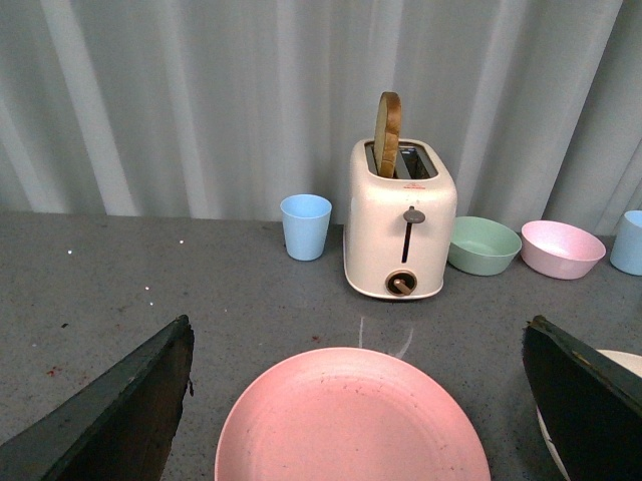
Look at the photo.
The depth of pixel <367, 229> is 49.0 cm.
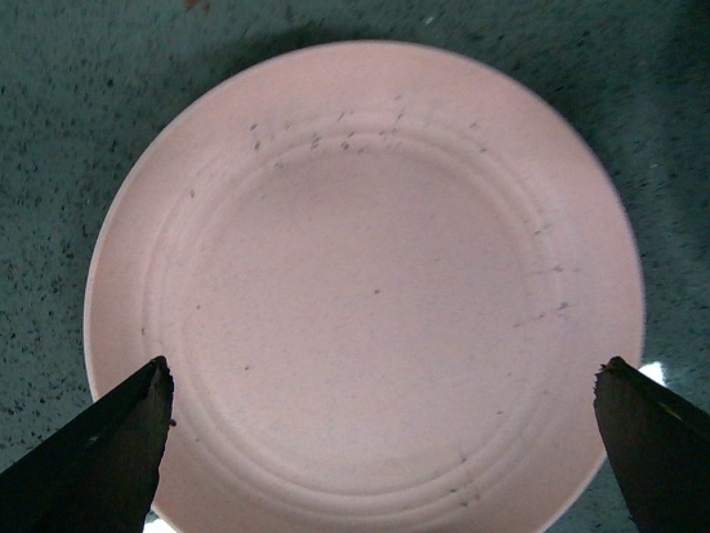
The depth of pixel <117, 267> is 19.6 cm.
